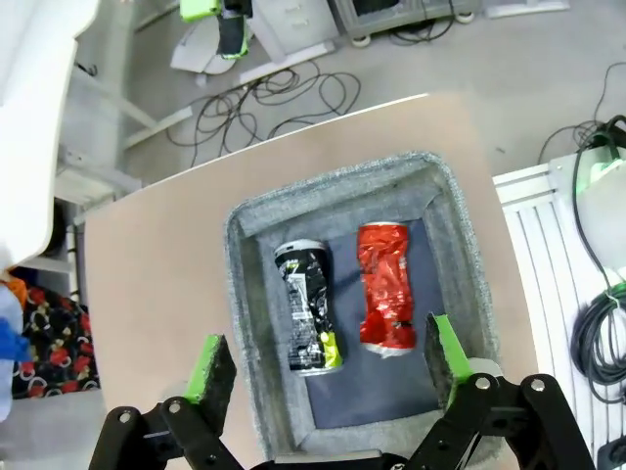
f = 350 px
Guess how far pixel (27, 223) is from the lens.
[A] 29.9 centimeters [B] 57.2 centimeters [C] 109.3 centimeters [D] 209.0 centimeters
B

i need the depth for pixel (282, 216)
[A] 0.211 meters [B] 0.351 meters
B

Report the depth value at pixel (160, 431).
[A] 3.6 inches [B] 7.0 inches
A

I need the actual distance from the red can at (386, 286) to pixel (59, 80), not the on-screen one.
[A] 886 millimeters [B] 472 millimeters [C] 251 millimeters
A

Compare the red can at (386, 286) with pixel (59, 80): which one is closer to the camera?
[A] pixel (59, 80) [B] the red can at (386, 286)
B

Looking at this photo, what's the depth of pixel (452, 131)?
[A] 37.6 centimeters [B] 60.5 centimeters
A

